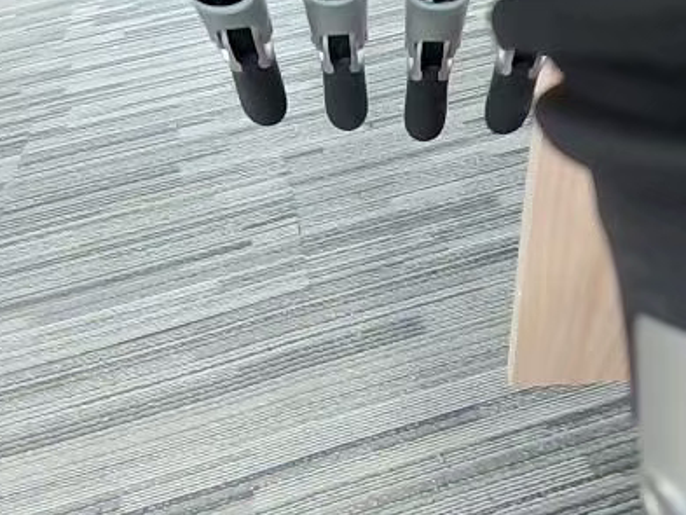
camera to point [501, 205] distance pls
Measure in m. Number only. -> 0.594
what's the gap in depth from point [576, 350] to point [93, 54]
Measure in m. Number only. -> 0.588
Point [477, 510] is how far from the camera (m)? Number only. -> 0.388
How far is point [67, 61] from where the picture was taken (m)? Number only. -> 0.945
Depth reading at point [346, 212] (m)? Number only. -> 0.620
